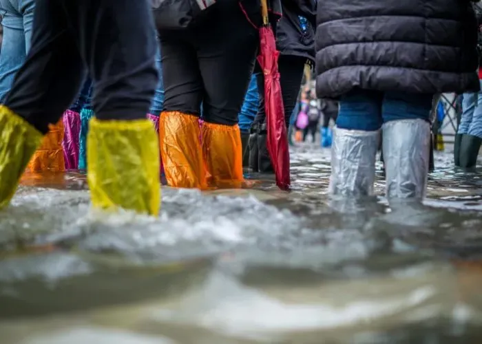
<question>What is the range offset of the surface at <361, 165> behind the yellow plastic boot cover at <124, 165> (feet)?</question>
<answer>The surface at <361, 165> sits 1.8 feet further back.</answer>
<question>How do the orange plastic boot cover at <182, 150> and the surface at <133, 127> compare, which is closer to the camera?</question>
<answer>The surface at <133, 127>, I think.</answer>
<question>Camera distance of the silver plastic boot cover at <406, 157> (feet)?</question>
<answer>Maybe 11.5 feet.</answer>
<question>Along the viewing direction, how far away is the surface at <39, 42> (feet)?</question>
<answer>About 10.8 feet from the camera.</answer>
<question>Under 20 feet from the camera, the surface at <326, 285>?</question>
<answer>Yes</answer>
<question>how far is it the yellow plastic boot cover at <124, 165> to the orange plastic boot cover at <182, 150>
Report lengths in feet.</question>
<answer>roughly 3.0 feet</answer>
